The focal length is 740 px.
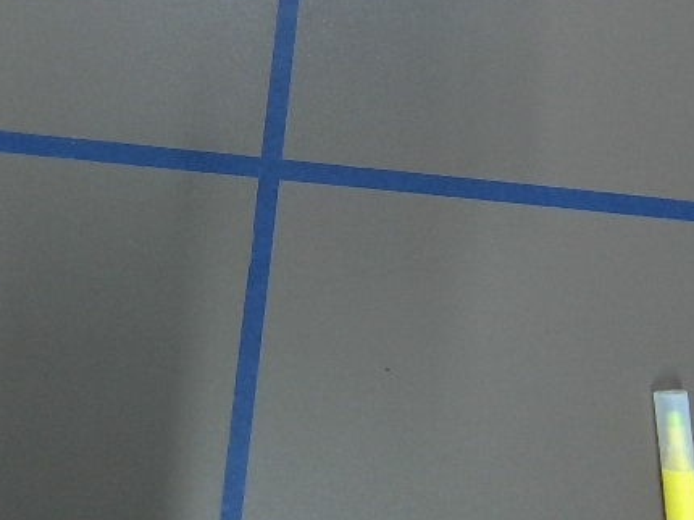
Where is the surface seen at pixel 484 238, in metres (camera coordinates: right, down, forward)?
(0.067, -0.011, 0.365)

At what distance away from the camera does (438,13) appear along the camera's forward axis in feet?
1.198

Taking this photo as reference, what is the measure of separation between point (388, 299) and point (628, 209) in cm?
12.9

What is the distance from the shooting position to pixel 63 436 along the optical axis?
34.6 cm

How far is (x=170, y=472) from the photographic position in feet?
1.147

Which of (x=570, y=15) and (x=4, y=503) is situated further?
(x=570, y=15)

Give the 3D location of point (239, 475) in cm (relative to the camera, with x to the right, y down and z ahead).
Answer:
(-5.0, 10.0, 35.2)

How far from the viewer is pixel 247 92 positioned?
35.6 cm

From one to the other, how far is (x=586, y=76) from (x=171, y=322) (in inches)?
9.34

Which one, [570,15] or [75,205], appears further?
[570,15]

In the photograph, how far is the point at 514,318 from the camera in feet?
1.199

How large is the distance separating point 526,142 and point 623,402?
0.443ft

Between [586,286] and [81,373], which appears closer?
[81,373]

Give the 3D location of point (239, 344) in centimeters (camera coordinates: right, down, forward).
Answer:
(-5.1, 4.0, 35.4)

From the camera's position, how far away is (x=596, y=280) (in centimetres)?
37.0

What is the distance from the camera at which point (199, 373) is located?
35.2 cm

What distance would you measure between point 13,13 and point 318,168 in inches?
6.46

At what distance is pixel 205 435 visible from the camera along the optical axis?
0.351 metres

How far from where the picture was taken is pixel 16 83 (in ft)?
1.138

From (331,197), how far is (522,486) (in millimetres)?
165

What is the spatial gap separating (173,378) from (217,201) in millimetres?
85
